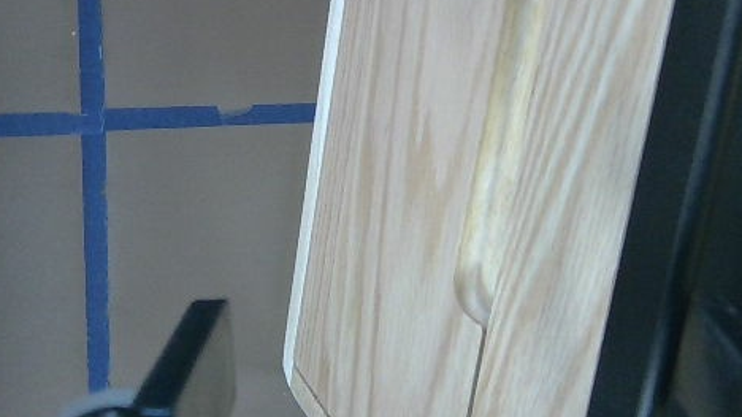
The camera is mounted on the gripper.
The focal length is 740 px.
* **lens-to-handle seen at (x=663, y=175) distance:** 133 millimeters
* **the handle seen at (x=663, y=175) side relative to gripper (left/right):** right
